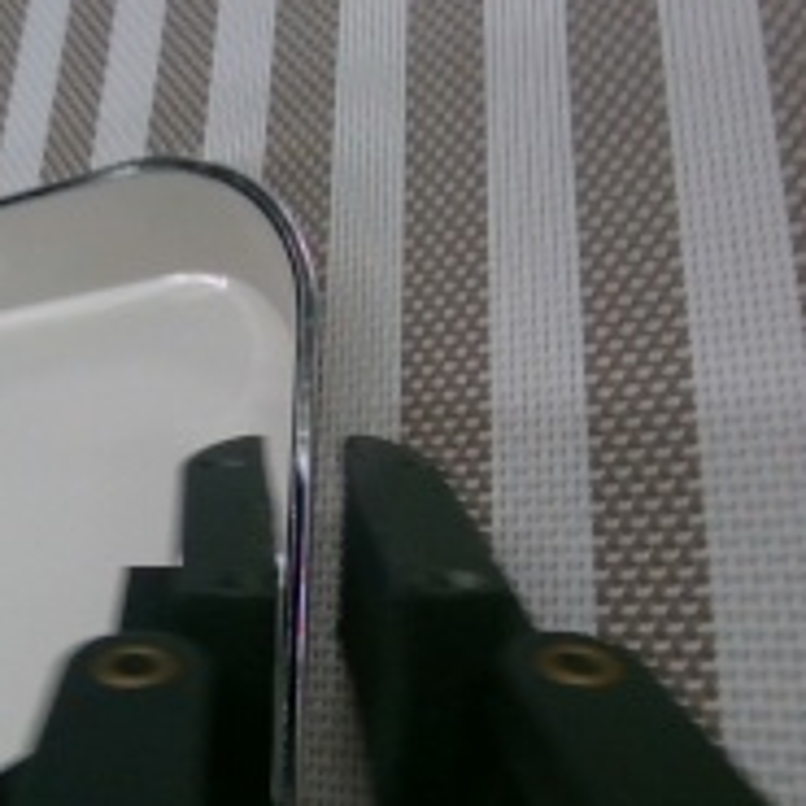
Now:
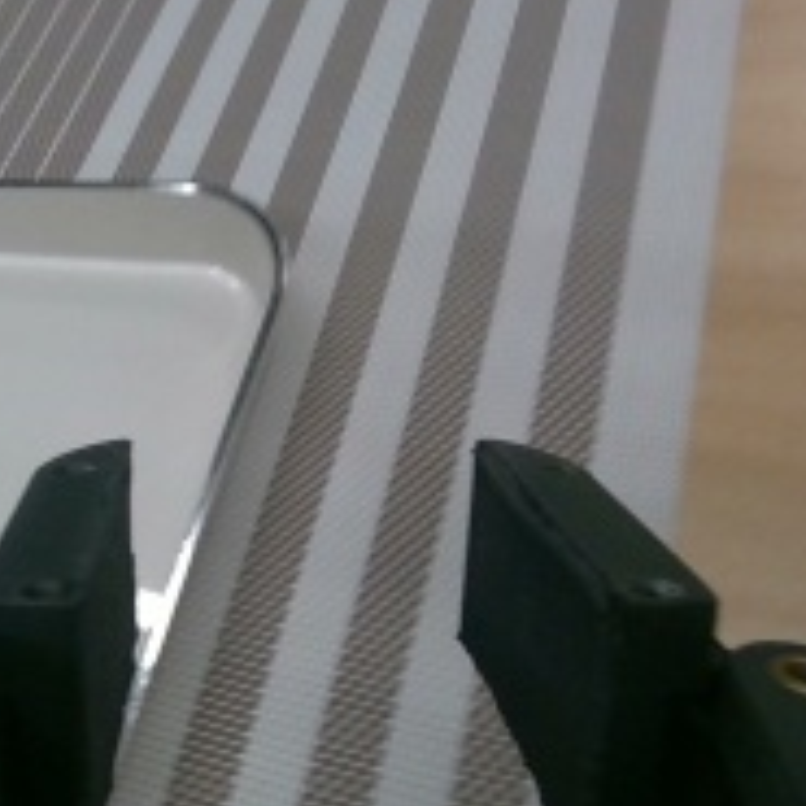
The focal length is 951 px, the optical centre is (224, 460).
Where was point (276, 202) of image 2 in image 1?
[276, 155]
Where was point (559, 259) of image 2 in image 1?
[741, 109]
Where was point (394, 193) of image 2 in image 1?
[436, 86]
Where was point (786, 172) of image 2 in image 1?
out of view
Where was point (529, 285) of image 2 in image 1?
[703, 165]
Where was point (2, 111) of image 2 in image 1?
out of view
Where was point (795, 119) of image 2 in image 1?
out of view
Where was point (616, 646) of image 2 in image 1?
on the gripper
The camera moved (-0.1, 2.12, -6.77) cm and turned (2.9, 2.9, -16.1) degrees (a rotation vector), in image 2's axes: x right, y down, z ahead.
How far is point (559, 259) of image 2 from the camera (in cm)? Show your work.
Match in image 1: (741, 109)
Lens distortion: small
Corrected for the turn = (741, 109) rotated by (-2.9, -2.9, 16.1) degrees = (741, 314)
Disparity in x = 741 - 559 = 182 px
Pixels from centre = 741 - 224 = 517 px
Depth = (focal length × move right - pixels from centre × move ahead) / disparity = (951 × (-0.1) - 517 × (-6.77)) / 182 = (-95.1 - (-3500.09)) / 182 = 3404.99 / 182 = 18.7 cm
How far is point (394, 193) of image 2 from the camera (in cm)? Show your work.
Match in image 1: (436, 86)
Lens distortion: small
Corrected for the turn = (436, 86) rotated by (-2.9, -2.9, 16.1) degrees = (469, 208)
Disparity in x = 469 - 394 = 75 px
Pixels from centre = 469 - 224 = 245 px
Depth = (focal length × move right - pixels from centre × move ahead) / disparity = (951 × (-0.1) - 245 × (-6.77)) / 75 = (-95.1 - (-1658.65)) / 75 = 1563.55 / 75 = 20.8 cm
